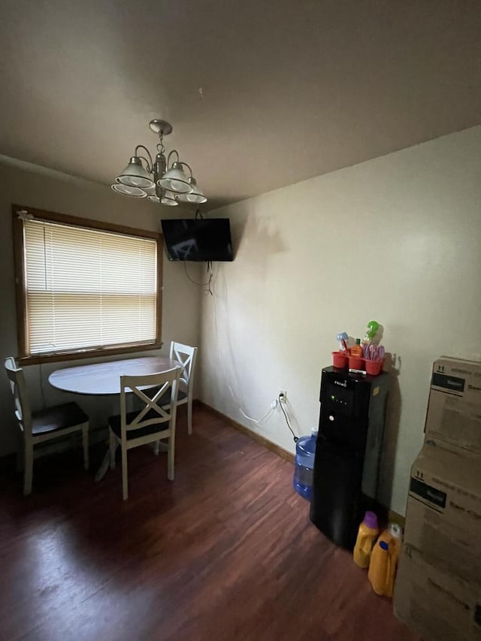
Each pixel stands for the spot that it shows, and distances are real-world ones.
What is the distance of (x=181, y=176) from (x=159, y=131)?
40 cm

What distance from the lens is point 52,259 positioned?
228cm

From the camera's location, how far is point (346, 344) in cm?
182

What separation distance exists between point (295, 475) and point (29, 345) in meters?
2.41

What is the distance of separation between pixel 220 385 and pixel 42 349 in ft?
5.82

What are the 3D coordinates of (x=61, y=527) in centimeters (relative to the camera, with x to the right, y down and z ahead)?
(-111, 129, 167)

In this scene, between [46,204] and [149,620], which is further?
[46,204]

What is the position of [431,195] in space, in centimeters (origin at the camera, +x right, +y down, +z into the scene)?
(112, -73, 158)

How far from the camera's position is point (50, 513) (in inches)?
69.6

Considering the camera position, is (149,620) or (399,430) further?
(399,430)

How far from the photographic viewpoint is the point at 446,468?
124 centimetres

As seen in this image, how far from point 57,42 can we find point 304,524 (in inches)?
109

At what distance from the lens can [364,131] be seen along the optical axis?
1.51 metres

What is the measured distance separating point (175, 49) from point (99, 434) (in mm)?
2848

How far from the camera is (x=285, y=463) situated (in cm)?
241

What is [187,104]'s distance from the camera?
1342 millimetres

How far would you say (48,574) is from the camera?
1.39 metres

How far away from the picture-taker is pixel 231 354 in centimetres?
300

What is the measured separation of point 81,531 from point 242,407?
1639 mm

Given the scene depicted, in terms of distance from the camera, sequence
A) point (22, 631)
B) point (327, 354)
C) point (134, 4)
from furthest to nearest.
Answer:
point (327, 354) > point (22, 631) > point (134, 4)

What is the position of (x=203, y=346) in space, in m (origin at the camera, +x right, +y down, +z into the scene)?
(-0.47, 0.33, 3.42)

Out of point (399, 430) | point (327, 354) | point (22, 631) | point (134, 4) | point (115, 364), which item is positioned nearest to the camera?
point (134, 4)

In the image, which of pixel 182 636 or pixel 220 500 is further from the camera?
pixel 220 500
